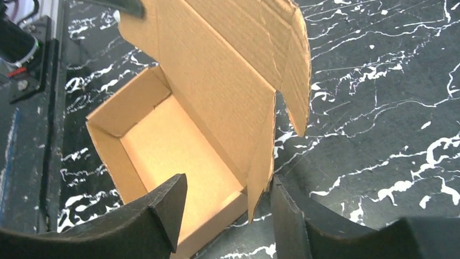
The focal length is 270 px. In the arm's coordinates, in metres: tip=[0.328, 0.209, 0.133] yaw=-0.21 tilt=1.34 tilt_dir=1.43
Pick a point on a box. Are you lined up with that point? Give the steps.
Box: at (186, 122)
Where the gripper would land, going straight down: (267, 220)
Error right in the picture ≈ -0.090 m
Error up in the picture ≈ 0.121 m
Picture right, in the arm's axes = (cos(yaw), sin(yaw)) = (cos(-0.21), sin(-0.21)) = (0.978, -0.208)
Picture up, in the arm's axes = (-sin(yaw), cos(yaw)) = (0.208, 0.978)
Move = error right × picture right + error up × picture up = -0.090 × (0.978, -0.208) + 0.121 × (0.208, 0.978) = (-0.063, 0.137) m
Target = tip + move = (0.328, 0.209) + (-0.063, 0.137) = (0.265, 0.346) m
Distance to move = √((-0.063)² + 0.137²) = 0.151 m
Lined up (within 0.02 m)? 0.151 ≥ 0.02, so no
